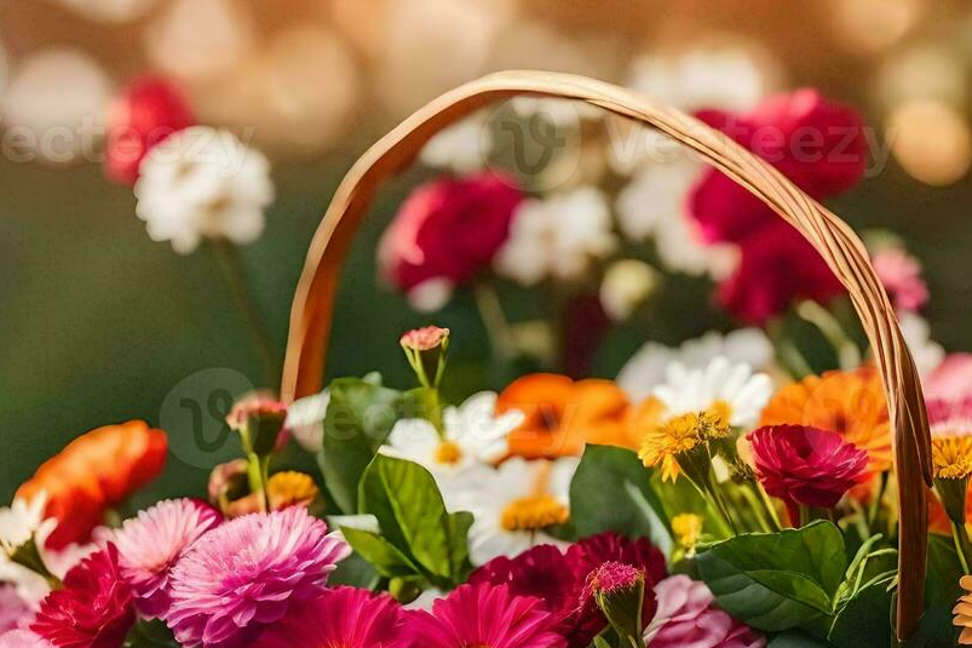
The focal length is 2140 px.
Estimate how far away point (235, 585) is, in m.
0.69
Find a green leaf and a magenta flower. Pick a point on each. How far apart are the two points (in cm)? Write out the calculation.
Green leaf: pixel (776, 575), depth ≈ 69.5 cm
Magenta flower: pixel (247, 579), depth ≈ 69.4 cm
Offset in the image plane ≈ 17.2 cm
Depth offset = 69.5 - 69.4 = 0.1 cm
Distance = sqrt(offset in the image plane^2 + depth offset^2) = sqrt(17.2^2 + 0.1^2) = 17.2 cm
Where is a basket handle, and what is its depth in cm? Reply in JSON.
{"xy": [709, 150], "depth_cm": 74.4}
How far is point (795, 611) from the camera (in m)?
0.70
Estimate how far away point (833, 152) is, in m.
0.92
